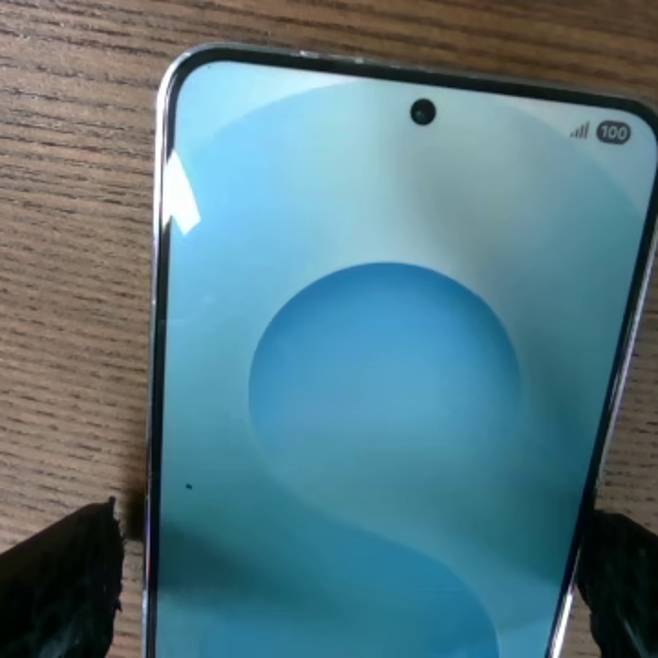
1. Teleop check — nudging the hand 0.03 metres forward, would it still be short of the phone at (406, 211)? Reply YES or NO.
NO.
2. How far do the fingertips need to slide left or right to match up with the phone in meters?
Right 0.007 metres.
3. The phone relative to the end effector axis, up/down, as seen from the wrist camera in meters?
Up 0.050 metres.
